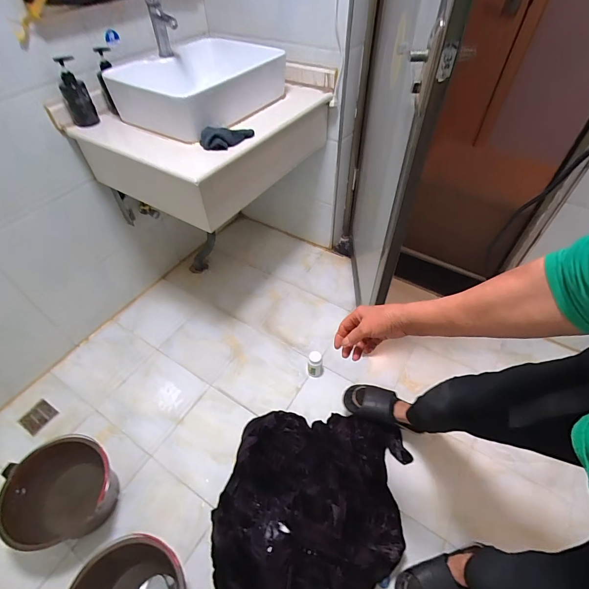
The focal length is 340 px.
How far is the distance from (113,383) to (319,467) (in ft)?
2.721

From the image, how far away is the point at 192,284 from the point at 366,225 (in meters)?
0.931

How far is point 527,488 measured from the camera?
3.393 feet

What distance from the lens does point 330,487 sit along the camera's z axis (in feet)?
3.153

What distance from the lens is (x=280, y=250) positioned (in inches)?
69.66

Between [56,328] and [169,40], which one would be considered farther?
[56,328]

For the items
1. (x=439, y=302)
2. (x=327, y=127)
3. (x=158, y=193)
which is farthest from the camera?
(x=327, y=127)

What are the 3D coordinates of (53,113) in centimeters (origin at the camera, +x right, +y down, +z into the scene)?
(-70.2, -52.8, 97.9)

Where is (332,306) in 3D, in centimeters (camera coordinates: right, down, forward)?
(17.1, 5.3, 149.9)

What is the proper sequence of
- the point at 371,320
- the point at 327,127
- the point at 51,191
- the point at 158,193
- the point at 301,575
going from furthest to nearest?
the point at 327,127 → the point at 51,191 → the point at 158,193 → the point at 301,575 → the point at 371,320

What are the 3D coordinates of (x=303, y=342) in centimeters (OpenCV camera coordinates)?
(3.5, 20.0, 139.3)

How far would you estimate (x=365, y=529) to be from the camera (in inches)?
35.57

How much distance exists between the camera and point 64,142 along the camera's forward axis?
104.0 cm

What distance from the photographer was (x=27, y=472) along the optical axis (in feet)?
3.075

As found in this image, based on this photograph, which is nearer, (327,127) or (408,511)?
(408,511)

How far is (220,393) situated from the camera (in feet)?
4.119

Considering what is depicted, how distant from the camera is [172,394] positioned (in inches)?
49.39

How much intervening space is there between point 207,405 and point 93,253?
0.738 meters

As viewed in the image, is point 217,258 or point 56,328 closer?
point 56,328

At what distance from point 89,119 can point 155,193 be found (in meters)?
0.319

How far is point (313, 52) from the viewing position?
3.631 ft

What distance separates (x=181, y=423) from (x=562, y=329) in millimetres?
1144

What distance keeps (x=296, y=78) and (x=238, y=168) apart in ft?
1.686
